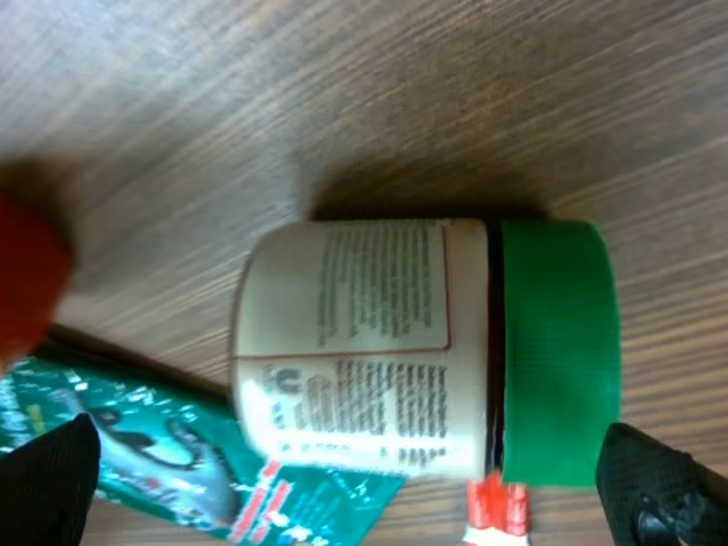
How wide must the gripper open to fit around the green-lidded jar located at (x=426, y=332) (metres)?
The green-lidded jar located at (x=426, y=332): about 0.062 metres.

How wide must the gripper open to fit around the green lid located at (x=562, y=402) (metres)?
The green lid located at (x=562, y=402): about 0.025 metres.

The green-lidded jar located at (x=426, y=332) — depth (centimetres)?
Around 11.7 centimetres.

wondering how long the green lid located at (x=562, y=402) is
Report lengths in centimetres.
It's 6.4 centimetres long.

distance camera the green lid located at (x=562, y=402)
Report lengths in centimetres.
Somewhere near 11.4 centimetres.

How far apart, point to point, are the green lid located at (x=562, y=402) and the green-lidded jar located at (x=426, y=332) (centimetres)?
roughly 3.4 centimetres

